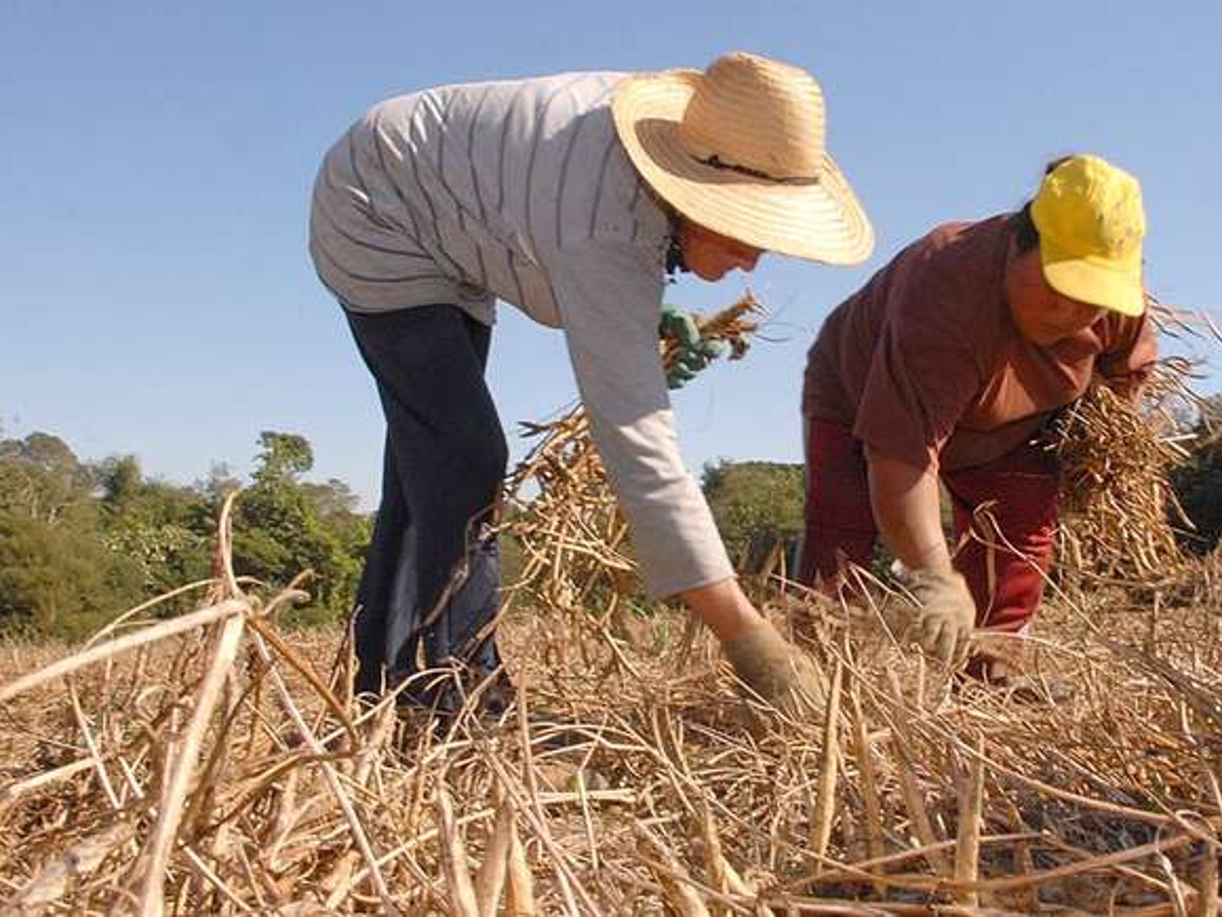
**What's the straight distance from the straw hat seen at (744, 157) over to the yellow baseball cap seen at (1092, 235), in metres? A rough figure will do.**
0.59

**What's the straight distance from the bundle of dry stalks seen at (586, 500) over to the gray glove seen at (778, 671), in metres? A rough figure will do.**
0.72

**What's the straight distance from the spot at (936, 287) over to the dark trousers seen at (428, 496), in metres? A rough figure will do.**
0.93

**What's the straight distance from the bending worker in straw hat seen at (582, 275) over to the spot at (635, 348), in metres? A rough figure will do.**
0.13

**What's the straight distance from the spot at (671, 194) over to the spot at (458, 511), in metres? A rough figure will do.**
0.66

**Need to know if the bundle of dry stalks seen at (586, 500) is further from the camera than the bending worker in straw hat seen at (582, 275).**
yes

